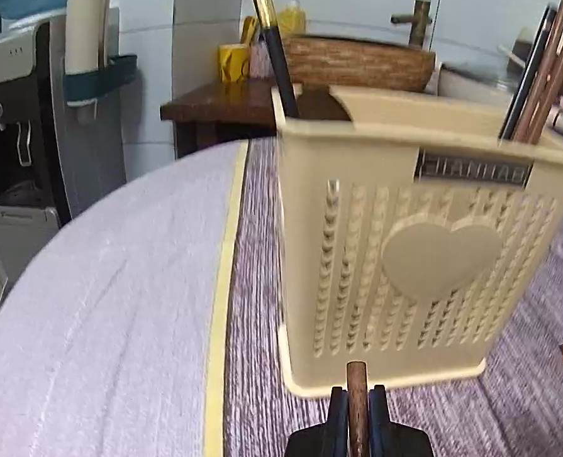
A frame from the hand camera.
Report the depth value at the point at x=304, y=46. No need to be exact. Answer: 741 mm.
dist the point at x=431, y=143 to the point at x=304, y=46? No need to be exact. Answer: 705 mm.
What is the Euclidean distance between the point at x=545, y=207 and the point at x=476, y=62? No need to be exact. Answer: 1089 mm.
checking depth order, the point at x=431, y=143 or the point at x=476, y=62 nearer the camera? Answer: The point at x=431, y=143.
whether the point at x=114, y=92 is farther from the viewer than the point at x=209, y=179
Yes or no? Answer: Yes.
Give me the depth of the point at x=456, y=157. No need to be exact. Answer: 131 mm.
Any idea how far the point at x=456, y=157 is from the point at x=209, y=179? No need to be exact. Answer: 343 mm.
